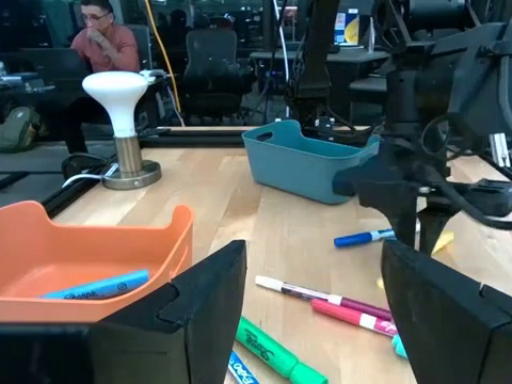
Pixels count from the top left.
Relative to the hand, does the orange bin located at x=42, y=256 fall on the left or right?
left
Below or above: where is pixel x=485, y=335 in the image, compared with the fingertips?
below
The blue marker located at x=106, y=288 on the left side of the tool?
yes
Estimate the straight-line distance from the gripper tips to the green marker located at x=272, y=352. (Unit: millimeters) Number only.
187
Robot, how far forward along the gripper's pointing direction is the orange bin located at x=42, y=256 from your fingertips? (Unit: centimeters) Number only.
22.9
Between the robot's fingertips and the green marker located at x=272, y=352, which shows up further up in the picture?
the robot's fingertips
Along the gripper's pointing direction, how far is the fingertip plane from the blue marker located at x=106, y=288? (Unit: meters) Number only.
0.178
